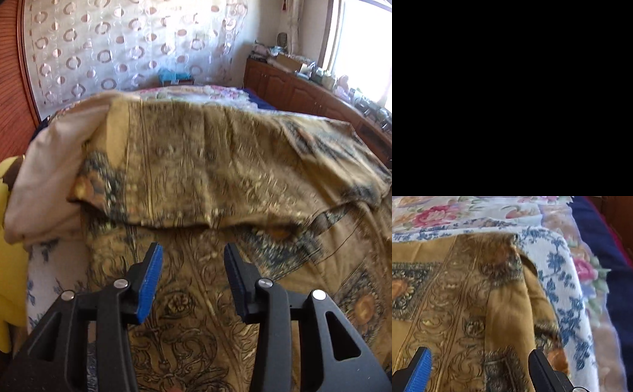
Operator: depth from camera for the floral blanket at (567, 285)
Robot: 22.2 centimetres
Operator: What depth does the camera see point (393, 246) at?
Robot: 25.3 centimetres
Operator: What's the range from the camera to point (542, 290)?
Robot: 20.8 centimetres
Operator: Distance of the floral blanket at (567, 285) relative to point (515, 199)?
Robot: 99.4 centimetres
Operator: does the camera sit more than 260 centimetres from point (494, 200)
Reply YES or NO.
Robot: NO
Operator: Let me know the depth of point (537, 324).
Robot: 17.9 centimetres
